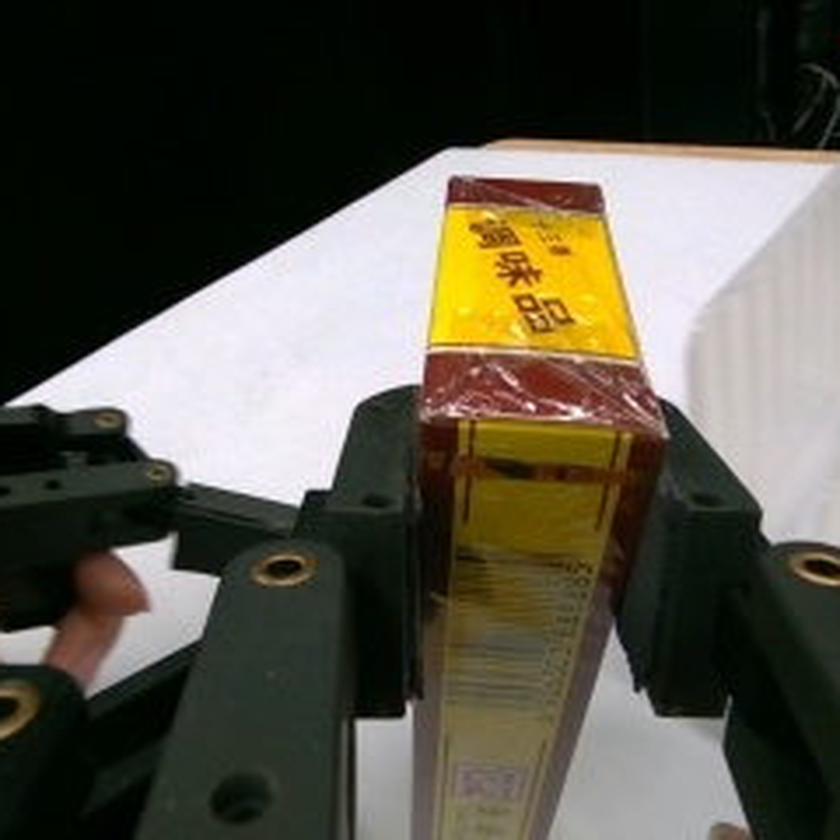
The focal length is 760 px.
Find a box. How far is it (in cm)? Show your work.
Position in the image: (540, 407)
Edge pixels: (426, 507), (643, 511)
Size in pixels = sqrt((643 - 426)**2 + (511 - 507)**2) = 217 px
Real size ~ 2.3 cm
Distance = focal length * real size / size in pixels = 760 * 2.3 / 217 = 8.1 cm
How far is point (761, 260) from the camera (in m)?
0.196
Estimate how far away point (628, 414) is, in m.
0.078
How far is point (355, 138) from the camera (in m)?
1.198
